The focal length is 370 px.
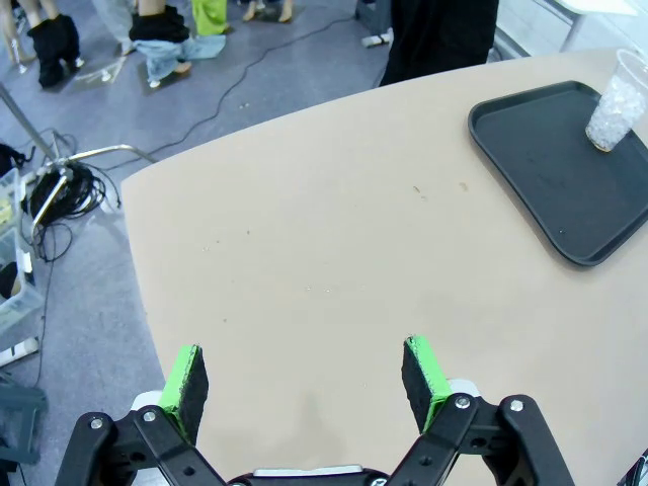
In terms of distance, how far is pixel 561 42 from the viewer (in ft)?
4.883

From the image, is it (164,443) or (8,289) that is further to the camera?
(8,289)

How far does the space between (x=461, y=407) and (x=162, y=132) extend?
5.990 ft

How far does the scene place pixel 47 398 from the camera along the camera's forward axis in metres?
1.065

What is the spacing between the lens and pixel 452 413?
0.280 ft

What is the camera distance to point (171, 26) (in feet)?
4.964

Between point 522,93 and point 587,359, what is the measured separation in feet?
1.232

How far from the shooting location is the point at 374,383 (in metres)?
0.308

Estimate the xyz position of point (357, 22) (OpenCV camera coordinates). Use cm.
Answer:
(21.6, -141.7, 200.3)

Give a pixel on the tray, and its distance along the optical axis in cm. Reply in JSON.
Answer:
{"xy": [546, 167], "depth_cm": 40.5}

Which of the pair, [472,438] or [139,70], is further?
[139,70]

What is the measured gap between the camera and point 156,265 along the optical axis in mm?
356

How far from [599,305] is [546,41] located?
2012 mm

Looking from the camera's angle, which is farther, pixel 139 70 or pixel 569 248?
pixel 139 70

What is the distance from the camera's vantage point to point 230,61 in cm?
183.4

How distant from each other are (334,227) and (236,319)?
0.134 meters

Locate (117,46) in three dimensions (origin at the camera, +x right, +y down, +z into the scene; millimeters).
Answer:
(-1425, -1400, 1987)

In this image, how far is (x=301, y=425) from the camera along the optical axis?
292 millimetres
